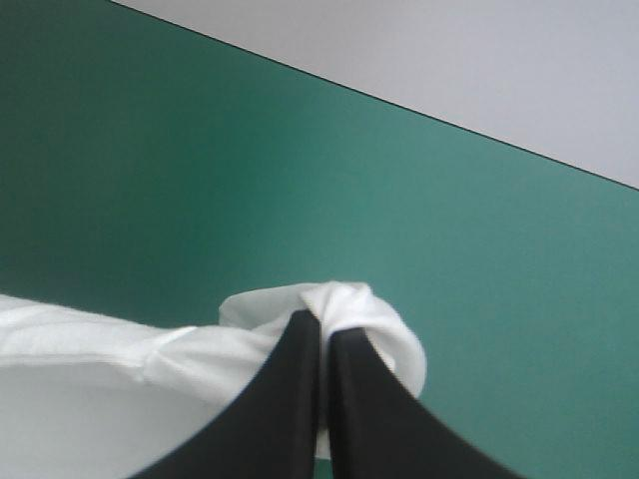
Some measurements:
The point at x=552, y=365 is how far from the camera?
34.0 cm

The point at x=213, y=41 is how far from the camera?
43.7 cm

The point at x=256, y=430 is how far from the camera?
7.0 cm

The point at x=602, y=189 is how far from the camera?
40.2 cm

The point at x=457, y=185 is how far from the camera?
39.6 cm

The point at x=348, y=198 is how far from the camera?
38.5 cm

